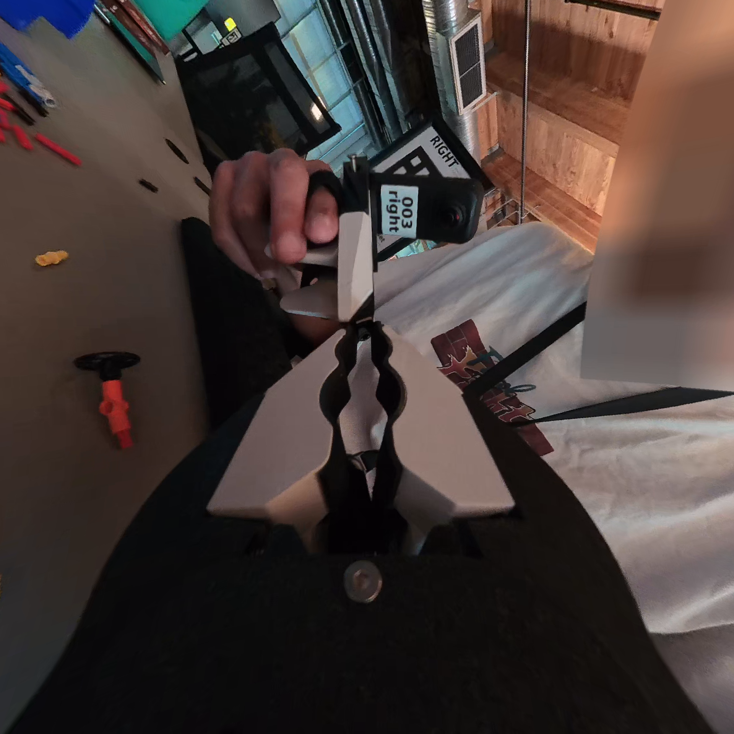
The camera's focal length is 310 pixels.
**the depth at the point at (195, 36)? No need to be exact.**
About 389 cm

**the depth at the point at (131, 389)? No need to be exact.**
About 16 cm

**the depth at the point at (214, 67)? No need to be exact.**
About 103 cm

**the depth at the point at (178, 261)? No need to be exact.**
About 27 cm

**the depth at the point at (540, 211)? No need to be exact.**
About 381 cm

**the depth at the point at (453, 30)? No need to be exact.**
About 281 cm

